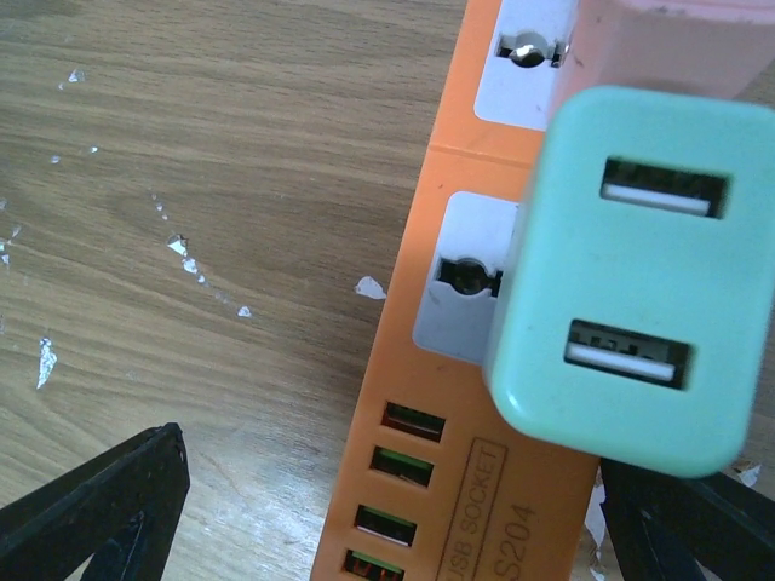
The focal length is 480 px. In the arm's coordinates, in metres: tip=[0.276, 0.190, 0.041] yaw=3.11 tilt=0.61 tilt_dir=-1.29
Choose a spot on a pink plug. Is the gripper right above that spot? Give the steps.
Pink plug: pixel (678, 36)
Spot straight below the gripper: (391, 455)
Offset right in the image ≈ 0.043 m
Offset up in the image ≈ 0.058 m
Image right, in the arm's axes = (cos(yaw), sin(yaw)) = (cos(3.11), sin(3.11)) = (-1.000, 0.032)
Image up, in the arm's axes = (-sin(yaw), cos(yaw)) = (-0.032, -1.000)
Move = offset right × image right + offset up × image up = 0.043 × (-1.000, 0.032) + 0.058 × (-0.032, -1.000) = (-0.045, -0.057) m
New position = tip + move = (0.276, 0.190) + (-0.045, -0.057) = (0.231, 0.133) m
Length of the move = √((-0.045)² + (-0.057)²) = 0.073 m
Lined up (within 0.02 m)? 0.073 ≥ 0.02, so no
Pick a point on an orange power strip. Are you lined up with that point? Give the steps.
Orange power strip: pixel (406, 364)
Spot straight below the gripper: (391, 455)
Offset right in the image ≈ 0.003 m
Offset up in the image ≈ 0.018 m
Image right, in the arm's axes = (cos(yaw), sin(yaw)) = (cos(3.11), sin(3.11)) = (-1.000, 0.032)
Image up, in the arm's axes = (-sin(yaw), cos(yaw)) = (-0.032, -1.000)
Move = offset right × image right + offset up × image up = 0.003 × (-1.000, 0.032) + 0.018 × (-0.032, -1.000) = (-0.004, -0.018) m
New position = tip + move = (0.276, 0.190) + (-0.004, -0.018) = (0.272, 0.172) m
Length of the move = √((-0.004)² + (-0.018)²) = 0.018 m
Lined up (within 0.02 m)? 0.018 < 0.02, so yes
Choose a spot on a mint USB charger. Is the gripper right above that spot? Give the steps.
Mint USB charger: pixel (630, 279)
Spot straight below the gripper: (391, 455)
Offset right in the image ≈ 0.035 m
Offset up in the image ≈ 0.028 m
Image right, in the arm's axes = (cos(yaw), sin(yaw)) = (cos(3.11), sin(3.11)) = (-1.000, 0.032)
Image up, in the arm's axes = (-sin(yaw), cos(yaw)) = (-0.032, -1.000)
Move = offset right × image right + offset up × image up = 0.035 × (-1.000, 0.032) + 0.028 × (-0.032, -1.000) = (-0.036, -0.027) m
New position = tip + move = (0.276, 0.190) + (-0.036, -0.027) = (0.240, 0.163) m
Length of the move = √((-0.036)² + (-0.027)²) = 0.045 m
Lined up (within 0.02 m)? 0.045 ≥ 0.02, so no
